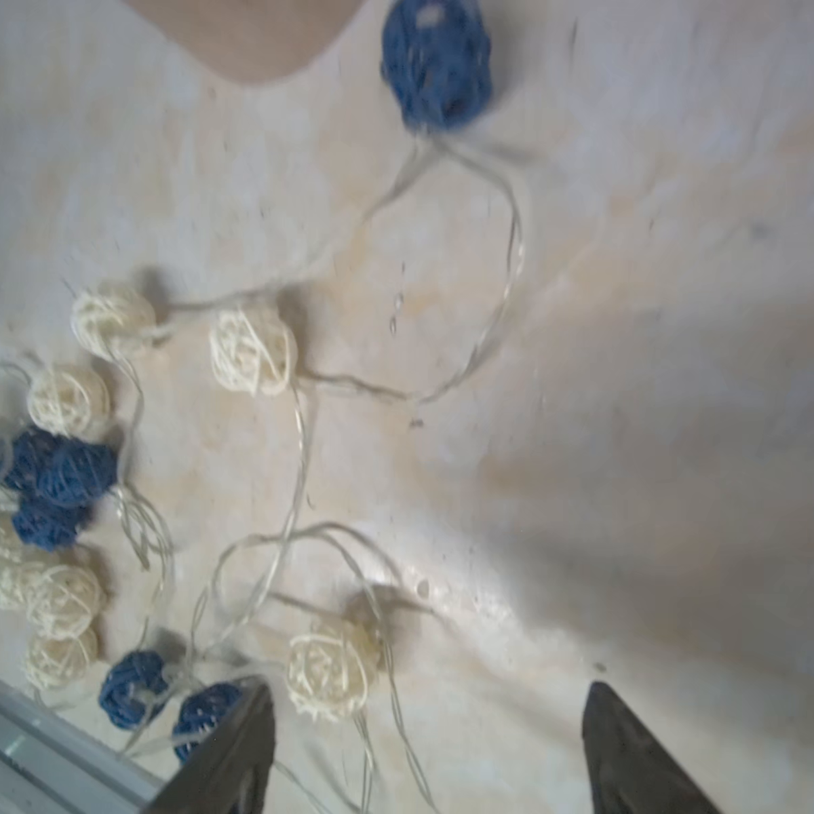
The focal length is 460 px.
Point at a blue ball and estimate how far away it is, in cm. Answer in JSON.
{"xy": [435, 69], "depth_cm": 10.8}
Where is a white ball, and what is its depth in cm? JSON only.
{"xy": [69, 405], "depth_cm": 19.7}
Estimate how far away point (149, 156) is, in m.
0.185
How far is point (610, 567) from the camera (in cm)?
12.0
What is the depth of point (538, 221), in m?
0.120
